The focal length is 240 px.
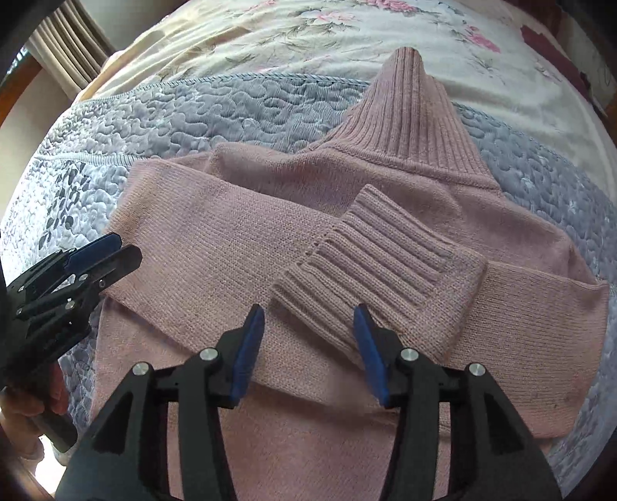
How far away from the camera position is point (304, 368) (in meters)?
0.138

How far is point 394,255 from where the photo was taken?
13.9cm

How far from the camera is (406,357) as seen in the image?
7.5 cm

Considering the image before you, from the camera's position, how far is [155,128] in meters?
0.232

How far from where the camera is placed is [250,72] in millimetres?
247

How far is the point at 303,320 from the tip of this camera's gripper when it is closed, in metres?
0.012

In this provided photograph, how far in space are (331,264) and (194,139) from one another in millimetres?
216

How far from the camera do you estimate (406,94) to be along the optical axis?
6.40 inches

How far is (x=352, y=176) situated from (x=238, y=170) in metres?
0.097

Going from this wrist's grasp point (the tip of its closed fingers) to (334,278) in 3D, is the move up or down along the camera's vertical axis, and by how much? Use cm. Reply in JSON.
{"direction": "up", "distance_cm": 2.1}

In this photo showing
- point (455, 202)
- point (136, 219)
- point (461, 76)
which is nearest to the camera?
point (455, 202)

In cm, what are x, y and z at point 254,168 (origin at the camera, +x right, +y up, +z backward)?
(-4.5, 6.9, -18.3)

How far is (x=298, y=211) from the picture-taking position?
17.2cm

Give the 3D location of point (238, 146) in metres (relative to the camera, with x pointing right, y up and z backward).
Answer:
(-0.063, 0.095, -0.190)

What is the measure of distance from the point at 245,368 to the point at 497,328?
0.541 feet

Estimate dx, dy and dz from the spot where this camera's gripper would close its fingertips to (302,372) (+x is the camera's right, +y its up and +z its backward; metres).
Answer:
(-0.005, -0.040, -0.009)

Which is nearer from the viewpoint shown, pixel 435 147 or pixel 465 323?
pixel 465 323

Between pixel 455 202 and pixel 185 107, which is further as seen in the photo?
pixel 185 107

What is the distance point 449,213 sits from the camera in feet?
0.508

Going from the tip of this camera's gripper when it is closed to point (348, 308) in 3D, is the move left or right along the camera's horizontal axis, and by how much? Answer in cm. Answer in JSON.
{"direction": "right", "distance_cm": 2.2}

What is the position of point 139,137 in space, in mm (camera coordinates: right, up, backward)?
(-231, 157, -232)

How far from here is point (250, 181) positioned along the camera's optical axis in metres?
0.187

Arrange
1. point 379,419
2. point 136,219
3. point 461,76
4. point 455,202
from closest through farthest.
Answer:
point 379,419 < point 455,202 < point 136,219 < point 461,76

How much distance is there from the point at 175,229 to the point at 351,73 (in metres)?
0.267

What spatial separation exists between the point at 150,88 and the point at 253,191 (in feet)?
1.080

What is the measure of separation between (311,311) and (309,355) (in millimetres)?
30

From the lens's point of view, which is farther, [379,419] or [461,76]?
[461,76]
